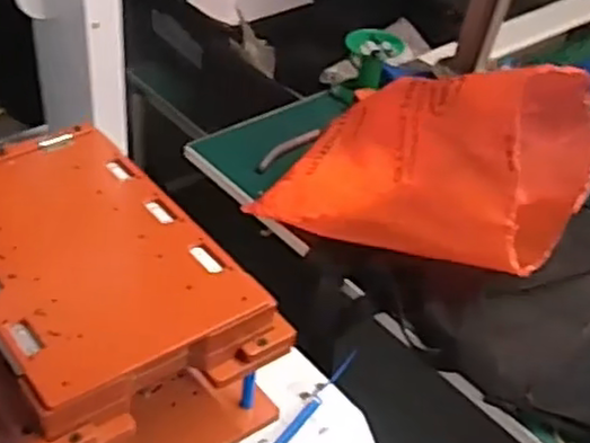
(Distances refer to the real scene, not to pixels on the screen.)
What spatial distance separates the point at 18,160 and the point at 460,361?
0.39 m

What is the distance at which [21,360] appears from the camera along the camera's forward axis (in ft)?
1.41

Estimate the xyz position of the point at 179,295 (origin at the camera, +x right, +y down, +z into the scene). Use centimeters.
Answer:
(-7.5, 4.8, 48.8)

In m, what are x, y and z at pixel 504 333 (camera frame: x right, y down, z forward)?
(0.173, 0.095, 0.663)

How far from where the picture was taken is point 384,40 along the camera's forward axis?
95.4 centimetres

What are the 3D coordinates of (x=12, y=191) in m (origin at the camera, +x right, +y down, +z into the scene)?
(-0.211, -0.023, 0.553)

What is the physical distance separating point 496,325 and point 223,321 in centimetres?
28.4

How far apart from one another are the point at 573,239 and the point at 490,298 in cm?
13.0

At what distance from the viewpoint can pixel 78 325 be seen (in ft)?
1.51

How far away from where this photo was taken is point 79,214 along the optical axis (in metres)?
0.54

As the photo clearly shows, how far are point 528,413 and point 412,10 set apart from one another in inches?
48.23

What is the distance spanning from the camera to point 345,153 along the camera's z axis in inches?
30.73

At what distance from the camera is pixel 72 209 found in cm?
54.4

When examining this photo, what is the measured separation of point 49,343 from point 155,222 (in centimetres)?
12.9

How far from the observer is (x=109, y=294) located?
0.48m

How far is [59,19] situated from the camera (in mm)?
731

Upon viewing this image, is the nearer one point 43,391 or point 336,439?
point 43,391

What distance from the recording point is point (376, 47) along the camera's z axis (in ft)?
3.08

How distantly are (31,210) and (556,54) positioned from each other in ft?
3.11
